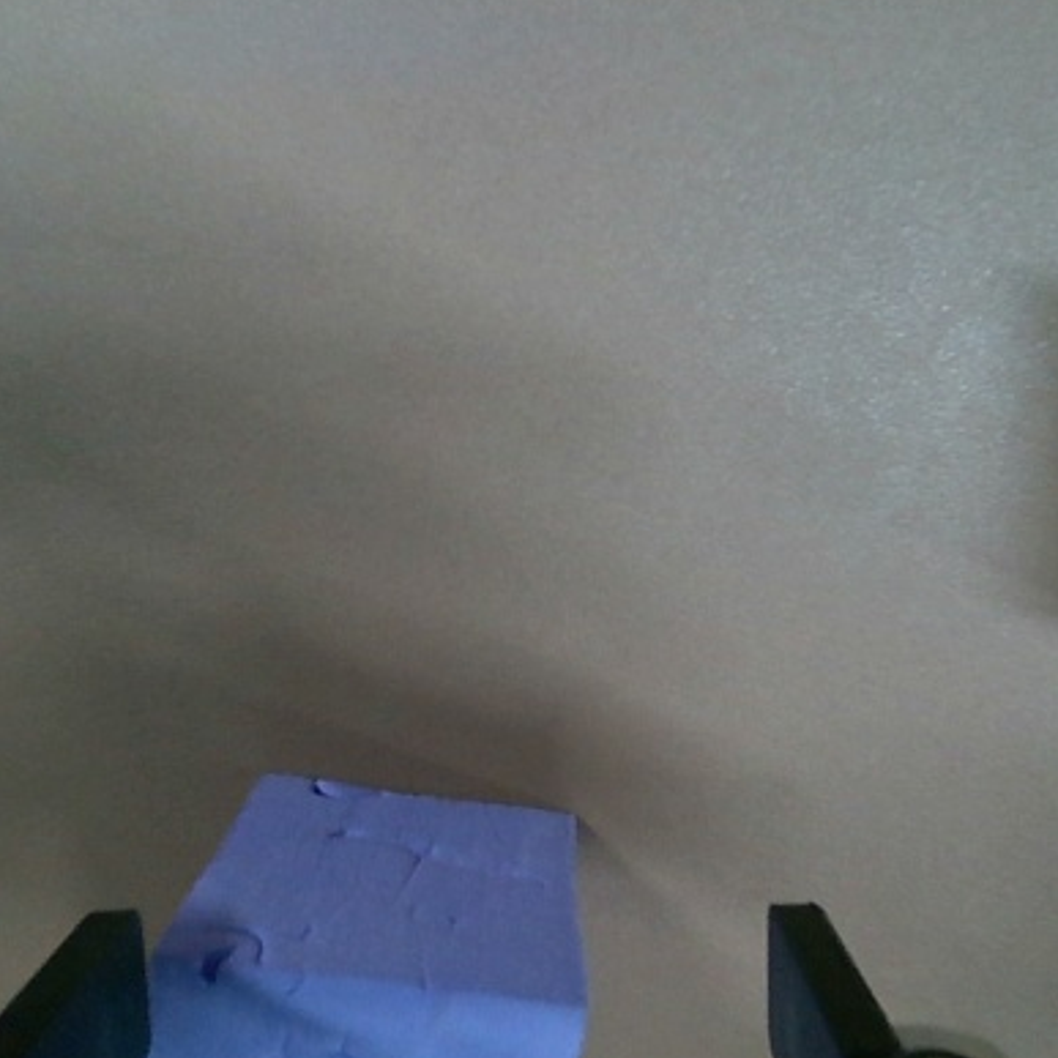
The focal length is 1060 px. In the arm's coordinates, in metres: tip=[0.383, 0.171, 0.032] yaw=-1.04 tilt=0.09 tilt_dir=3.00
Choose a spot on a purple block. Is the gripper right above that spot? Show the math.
Purple block: at (386, 982)
Spot straight below the gripper: (458, 919)
Error right in the image ≈ -0.008 m
Error up in the image ≈ 0.001 m
Image right, in the arm's axes = (cos(yaw), sin(yaw)) = (cos(-1.04), sin(-1.04)) = (0.506, -0.862)
Image up, in the arm's axes = (-sin(yaw), cos(yaw)) = (0.862, 0.506)
Move = error right * image right + error up * image up = -0.008 * (0.506, -0.862) + 0.001 * (0.862, 0.506) = (-0.003, 0.007) m
Goal = tip + move = (0.383, 0.171) + (-0.003, 0.007) = (0.380, 0.178) m
Length of the move = sqrt((-0.003)^2 + 0.007^2) = 0.008 m
Lined up (within 0.02 m)? 0.008 < 0.02, so yes
